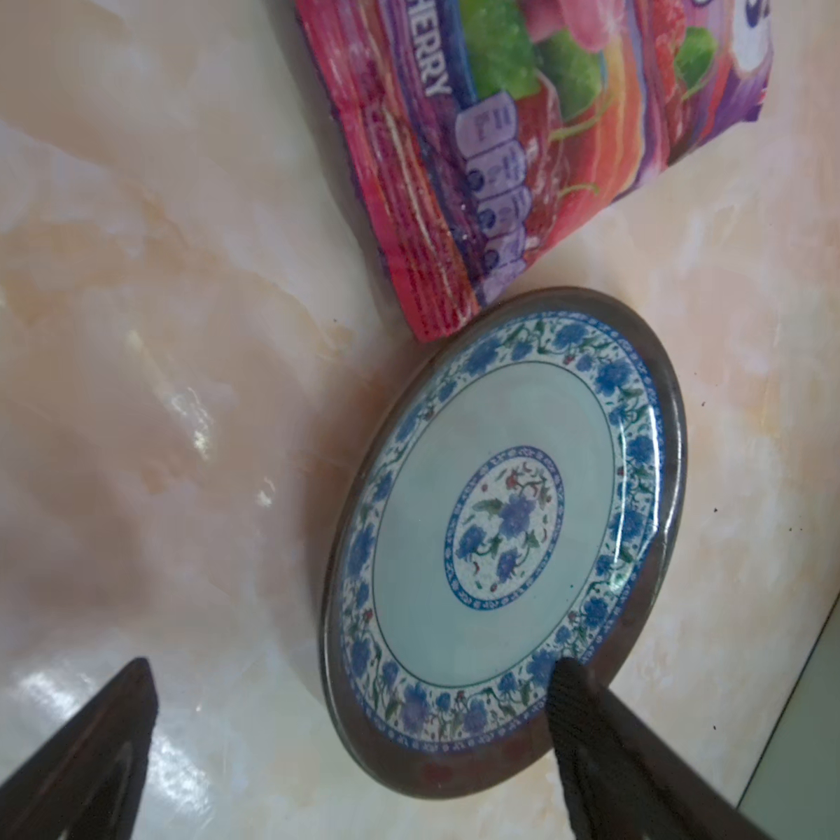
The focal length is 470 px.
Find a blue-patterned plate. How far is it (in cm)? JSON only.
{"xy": [516, 502], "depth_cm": 15.9}
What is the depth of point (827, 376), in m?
0.270
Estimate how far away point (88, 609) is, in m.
0.102
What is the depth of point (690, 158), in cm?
17.2
